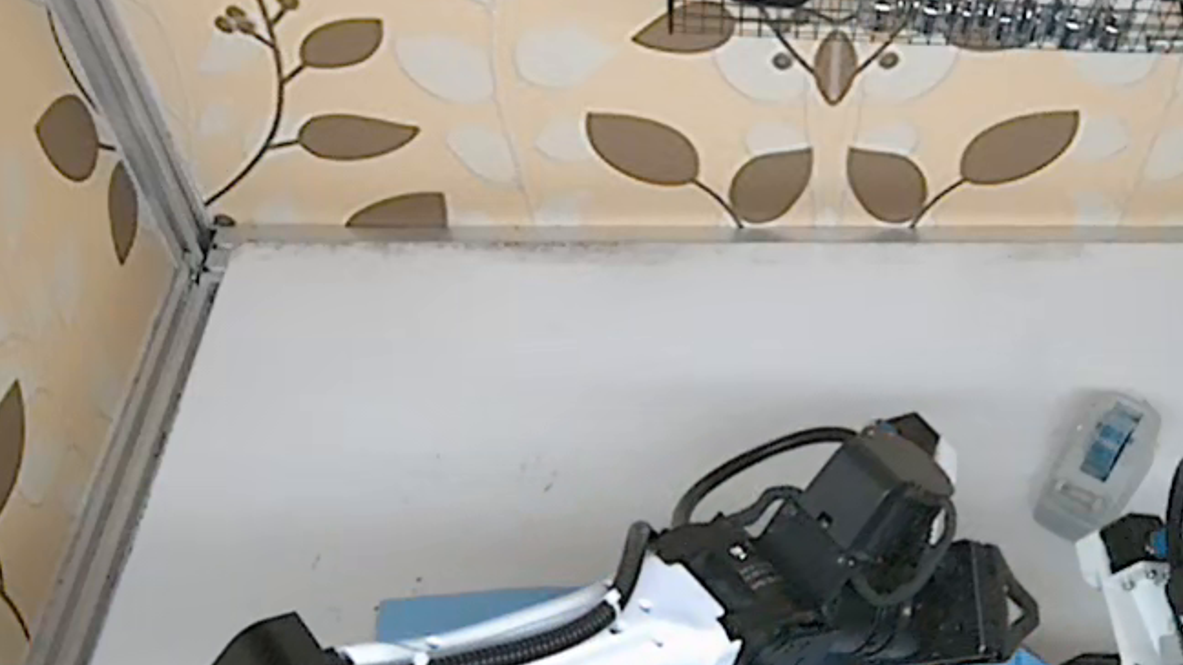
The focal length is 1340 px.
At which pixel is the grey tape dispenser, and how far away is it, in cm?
(1101, 443), 102.1 cm
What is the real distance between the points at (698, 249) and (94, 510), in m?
0.556
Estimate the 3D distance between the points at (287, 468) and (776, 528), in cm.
56.4
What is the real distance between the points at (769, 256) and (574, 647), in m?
0.727
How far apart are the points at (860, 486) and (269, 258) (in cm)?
77.1
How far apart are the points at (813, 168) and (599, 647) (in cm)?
73.1
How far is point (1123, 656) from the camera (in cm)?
75.1
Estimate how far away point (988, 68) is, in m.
1.130
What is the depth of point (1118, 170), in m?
1.206
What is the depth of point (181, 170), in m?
1.213
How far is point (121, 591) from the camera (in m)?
1.015
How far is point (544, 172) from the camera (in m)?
1.208
